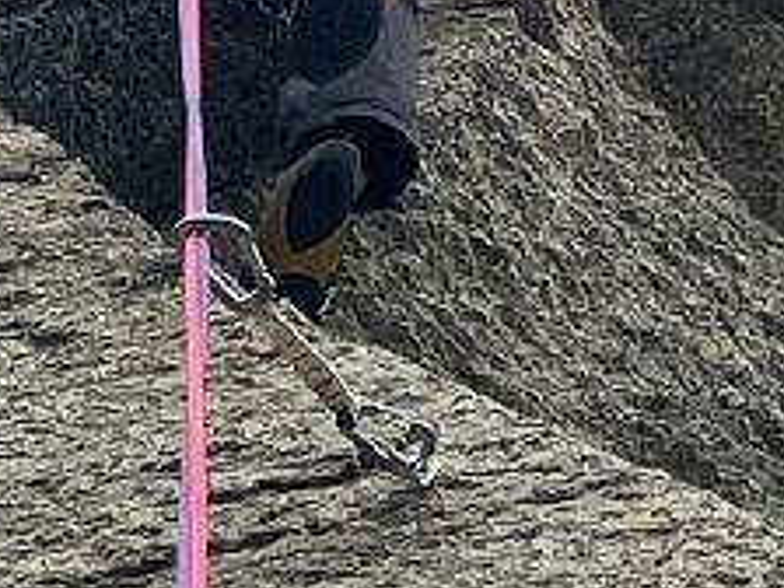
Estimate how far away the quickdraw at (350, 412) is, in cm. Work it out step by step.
Edges: (186, 215), (433, 484)
Real size: about 39.7 cm
Size in the image = sqrt((433 - 186)^2 + (484 - 215)^2) = 365 px
Focal length: about 3660 px
Depth = focal length * real size / size in the image = 3660 * 39.7 / 365 = 398.1 cm
